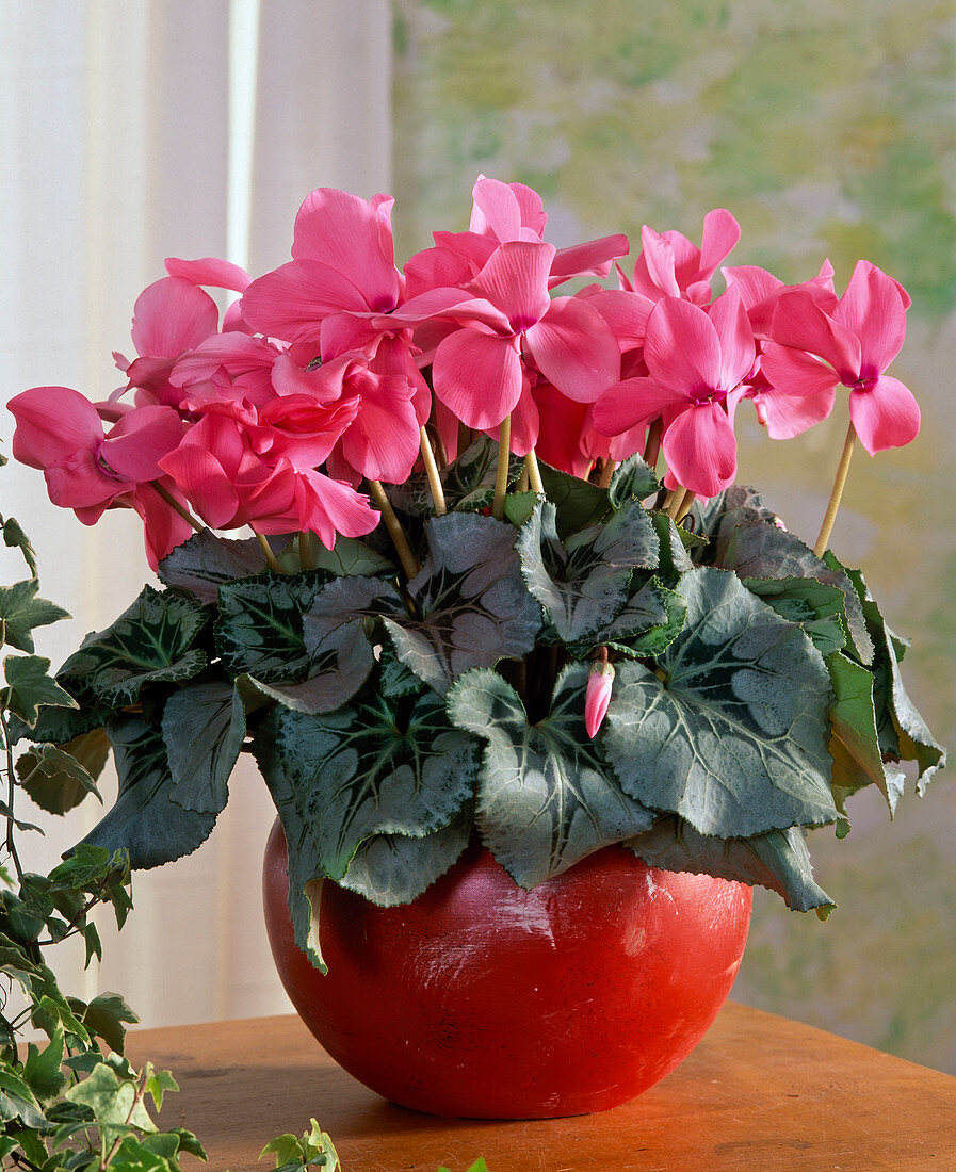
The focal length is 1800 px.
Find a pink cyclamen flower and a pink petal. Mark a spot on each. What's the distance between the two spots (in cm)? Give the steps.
Pink cyclamen flower: pixel (687, 388), depth ≈ 65.6 cm
Pink petal: pixel (300, 300), depth ≈ 64.8 cm
Gap across the image ≈ 14.4 cm
Depth gap = 65.6 - 64.8 = 0.8 cm
Straight-line distance = sqrt(gap across the image^2 + depth gap^2) = sqrt(14.4^2 + 0.8^2) = 14.4 cm
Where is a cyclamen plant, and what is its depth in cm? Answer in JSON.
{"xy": [481, 557], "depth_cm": 66.3}
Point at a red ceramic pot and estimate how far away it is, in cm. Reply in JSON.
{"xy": [516, 983], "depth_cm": 65.5}
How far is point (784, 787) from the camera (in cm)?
63.1
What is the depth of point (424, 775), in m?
0.63
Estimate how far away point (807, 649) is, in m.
0.65
